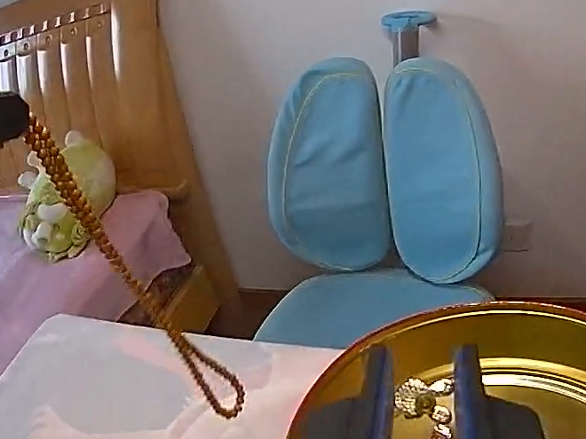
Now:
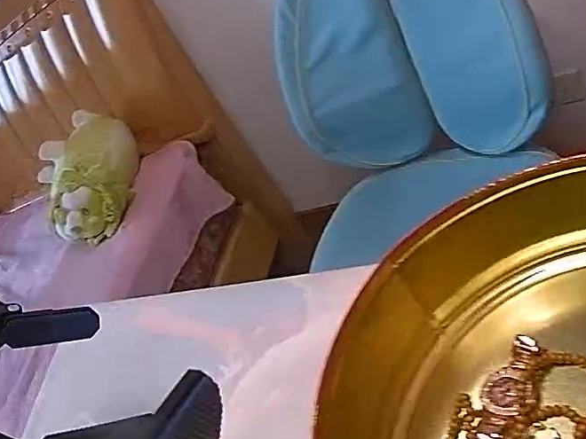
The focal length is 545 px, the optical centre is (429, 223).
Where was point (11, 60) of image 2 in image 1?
[24, 58]
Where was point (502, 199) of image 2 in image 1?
[444, 322]
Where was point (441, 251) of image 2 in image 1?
[396, 348]
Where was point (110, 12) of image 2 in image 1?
[129, 51]
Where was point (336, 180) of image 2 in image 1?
[290, 270]
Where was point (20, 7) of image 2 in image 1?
[49, 13]
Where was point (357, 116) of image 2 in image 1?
[326, 220]
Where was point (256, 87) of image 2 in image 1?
[236, 163]
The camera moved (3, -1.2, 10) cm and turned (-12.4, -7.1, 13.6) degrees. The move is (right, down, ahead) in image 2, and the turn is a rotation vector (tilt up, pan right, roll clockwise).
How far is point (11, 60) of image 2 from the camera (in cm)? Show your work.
In image 1: (24, 58)
Lens distortion: too large to triangulate
Depth by eye ≈ 110.3 cm
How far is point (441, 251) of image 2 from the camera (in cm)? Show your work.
In image 1: (396, 348)
Lens distortion: small
Without the rotation = (396, 348) rotated by (12.4, 7.1, -13.6) degrees = (479, 225)
Disparity in x = 479 - 441 = 38 px
Pixels from centre = 479 - 429 = 50 px
Depth = (focal length × move right - pixels from centre × move ahead) / disparity = (545 × 3 - 50 × 10) / 38 = (1635 - 500) / 38 = 1135 / 38 = 29.9 cm
